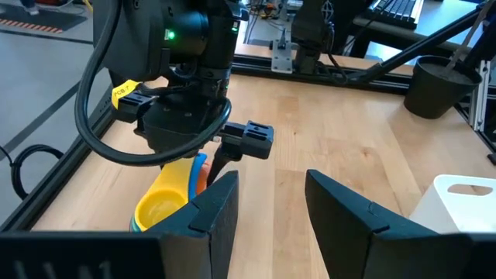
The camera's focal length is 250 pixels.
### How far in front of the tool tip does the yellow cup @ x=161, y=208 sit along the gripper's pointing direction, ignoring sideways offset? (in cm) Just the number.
14.3

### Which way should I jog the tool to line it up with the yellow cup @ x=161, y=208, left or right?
left

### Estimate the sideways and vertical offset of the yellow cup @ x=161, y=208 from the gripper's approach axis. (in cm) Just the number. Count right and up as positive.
-11.1, -11.1

